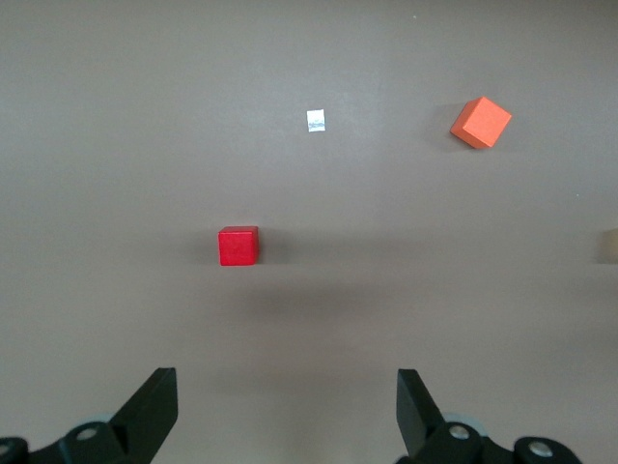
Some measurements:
larger camera distance the point at 267,423 or the small paper tag: the point at 267,423
3D distance between the point at 207,443 and the point at 17,205: 49 cm
the red cube located at 238,247-the point at 479,356 closer to camera: the red cube located at 238,247
the point at 155,302 z distance from camera: 59 cm
